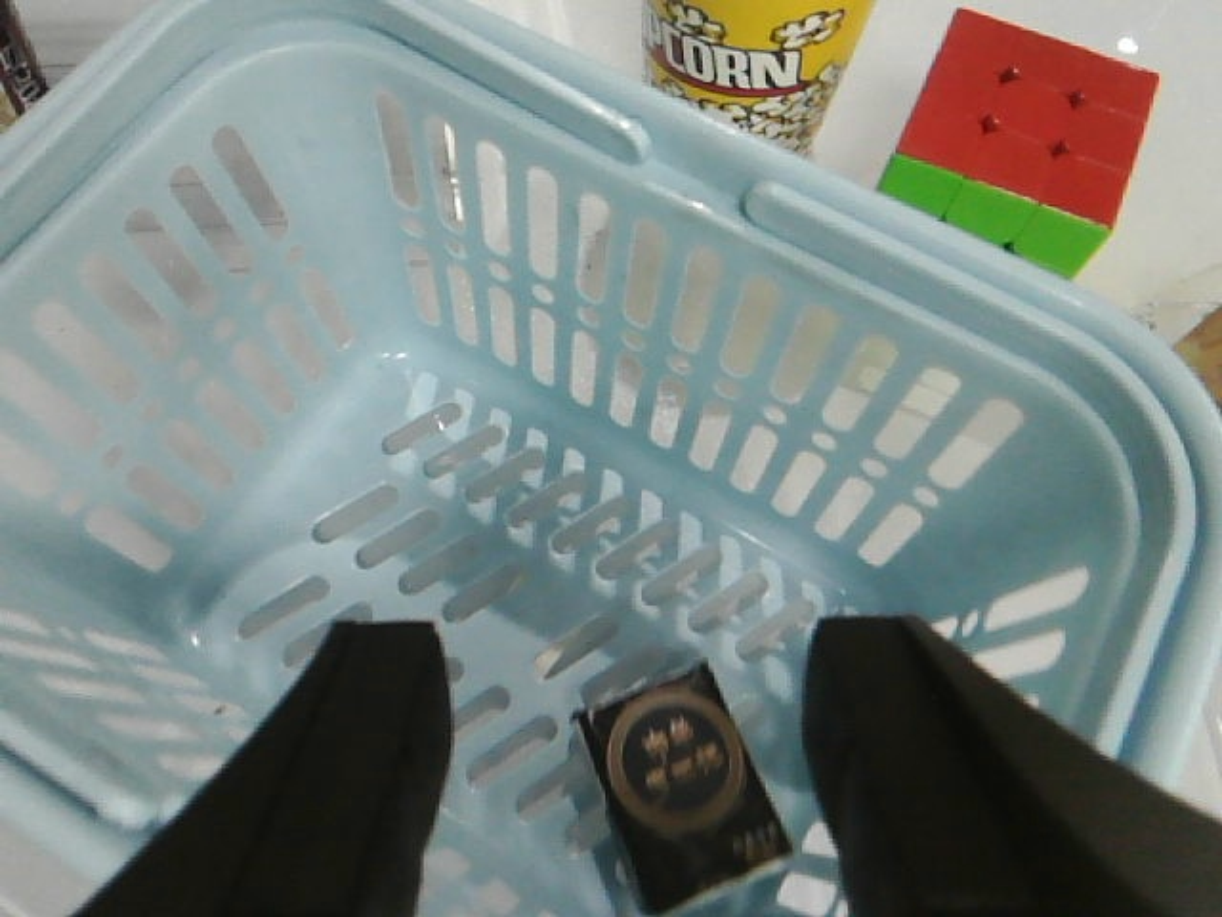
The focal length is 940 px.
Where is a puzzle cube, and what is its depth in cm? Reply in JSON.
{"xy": [1020, 142], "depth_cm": 37.6}
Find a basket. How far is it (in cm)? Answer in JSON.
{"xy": [405, 316], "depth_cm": 40.8}
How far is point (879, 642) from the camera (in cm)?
10.7
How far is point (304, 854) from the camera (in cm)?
7.6
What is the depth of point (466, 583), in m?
0.385
